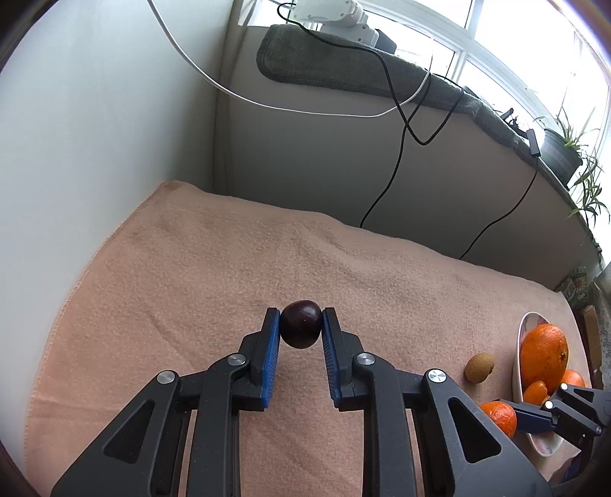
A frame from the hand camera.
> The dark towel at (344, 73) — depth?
23.1 cm
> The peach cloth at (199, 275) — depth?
15.5 cm
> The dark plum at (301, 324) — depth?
11.0 cm
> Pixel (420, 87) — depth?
21.5 cm
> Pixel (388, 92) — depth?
23.9 cm
